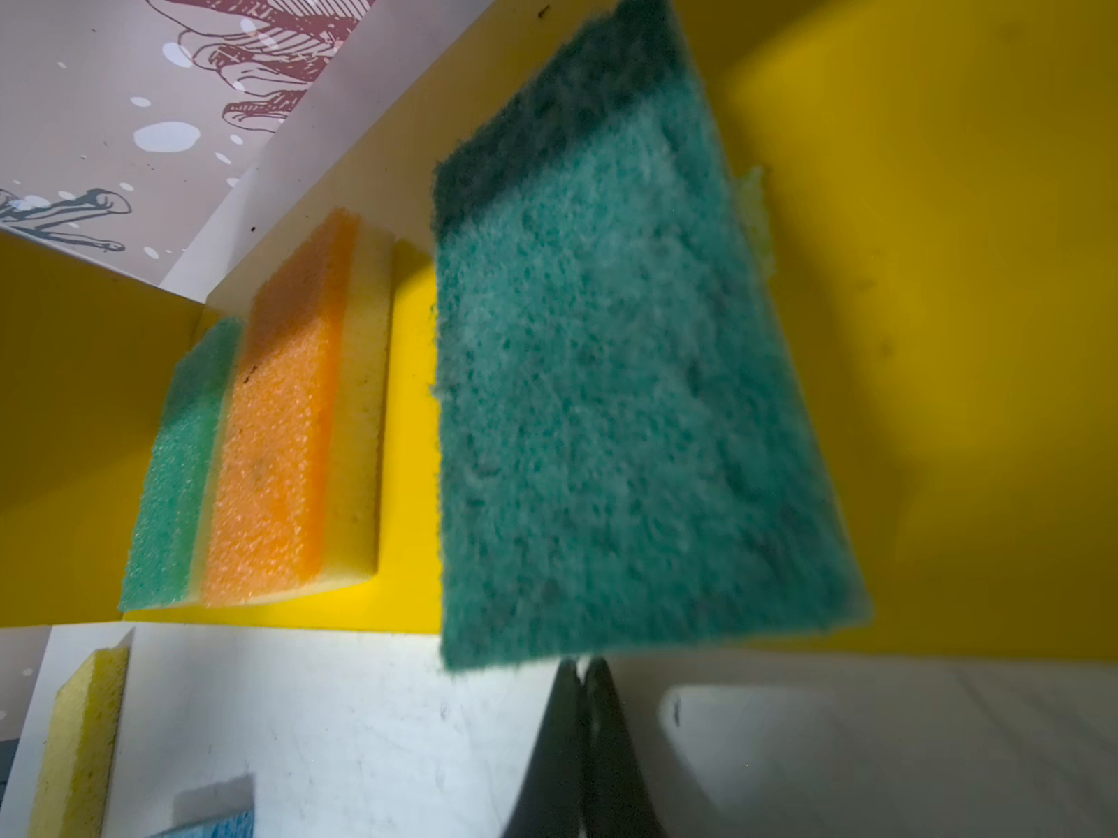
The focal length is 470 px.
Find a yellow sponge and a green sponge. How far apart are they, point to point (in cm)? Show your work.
Yellow sponge: pixel (70, 783), depth ~ 25.2 cm
Green sponge: pixel (177, 487), depth ~ 20.2 cm
Gap across the image ~ 18.6 cm
Depth gap = 25.2 - 20.2 = 5.0 cm
Distance = sqrt(gap across the image**2 + depth gap**2) = sqrt(18.6**2 + 5.0**2) = 19.3 cm
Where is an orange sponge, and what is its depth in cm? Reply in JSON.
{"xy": [294, 508], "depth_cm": 12.8}
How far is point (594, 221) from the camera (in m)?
0.085
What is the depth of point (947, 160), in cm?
7.1
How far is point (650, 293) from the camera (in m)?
0.074
